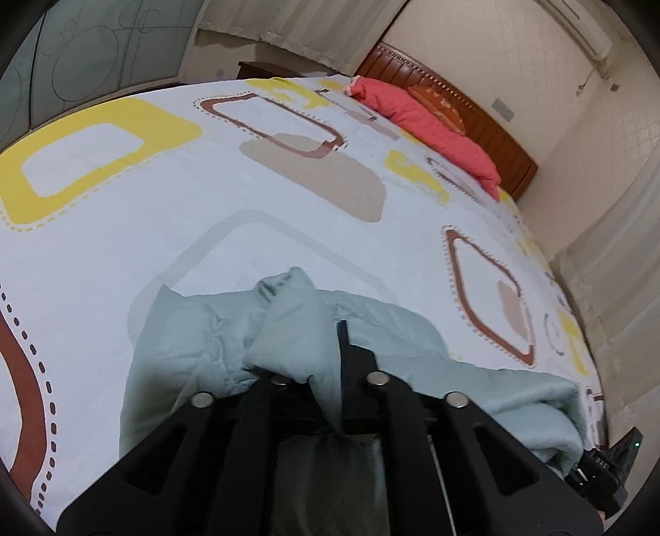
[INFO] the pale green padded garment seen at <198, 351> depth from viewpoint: 11.2 centimetres.
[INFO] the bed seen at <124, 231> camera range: 13.4 centimetres.
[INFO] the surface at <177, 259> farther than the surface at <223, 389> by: 4.4 centimetres.
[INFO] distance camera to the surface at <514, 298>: 40.0 centimetres.
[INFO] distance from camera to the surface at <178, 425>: 5.5 centimetres.
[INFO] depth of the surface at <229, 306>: 13.5 centimetres.
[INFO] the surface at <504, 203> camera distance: 122.0 centimetres.
